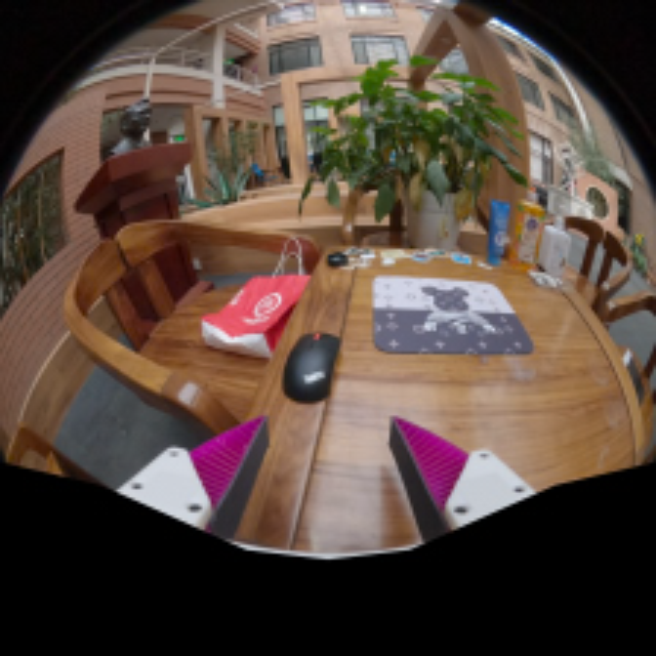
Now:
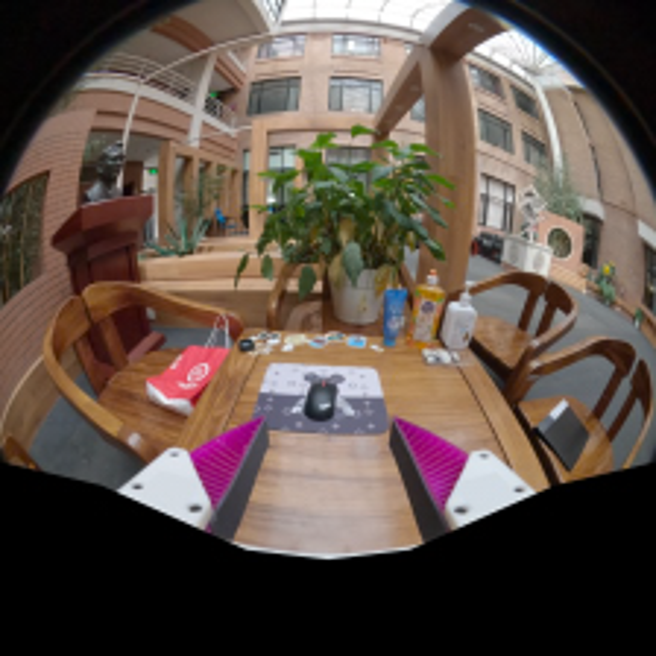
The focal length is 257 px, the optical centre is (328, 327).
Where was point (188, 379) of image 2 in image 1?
[256, 313]
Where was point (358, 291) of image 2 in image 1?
[438, 215]
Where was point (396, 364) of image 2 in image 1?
[511, 282]
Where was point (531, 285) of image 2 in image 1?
[590, 231]
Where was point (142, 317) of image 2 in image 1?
[187, 267]
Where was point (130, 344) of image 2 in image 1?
[175, 296]
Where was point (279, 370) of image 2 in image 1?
[389, 283]
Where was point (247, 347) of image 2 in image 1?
[339, 261]
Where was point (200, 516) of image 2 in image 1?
on the gripper
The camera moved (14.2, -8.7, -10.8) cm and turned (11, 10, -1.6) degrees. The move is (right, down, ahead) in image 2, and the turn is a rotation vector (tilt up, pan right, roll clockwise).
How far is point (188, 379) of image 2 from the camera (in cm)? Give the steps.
Match in image 1: (256, 313)
Lens distortion: too large to triangulate
Depth: about 72.6 cm
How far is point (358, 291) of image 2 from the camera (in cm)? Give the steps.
Match in image 1: (438, 215)
Lens distortion: too large to triangulate
Depth: about 108.2 cm
